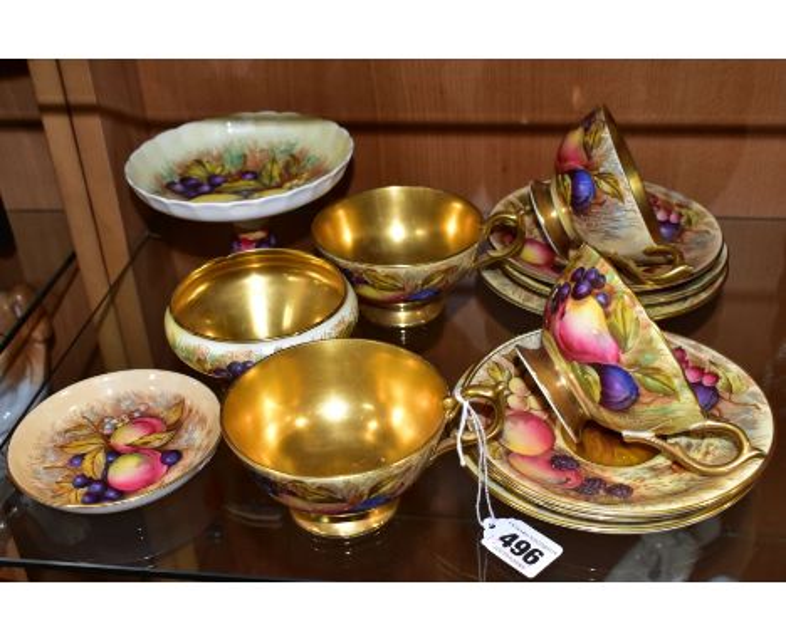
**how long the string tag near column 503, row 529 is? In inches, please. Just the number.**
3.4

**How long would the bowl pedestal foot near column 345, row 521 be if I held it up to a ruler? In inches, please. Just the number.**
1.6

**What does the painted fruit saucer near column 622, row 485 measure lengthwise? In inches, please. Just the number.**
4.9

**Before the grasp: does the gold footed bowl near column 343, row 430 fit within a 8 in grip aperture? Write 1 for yes and 0 for no.**
1

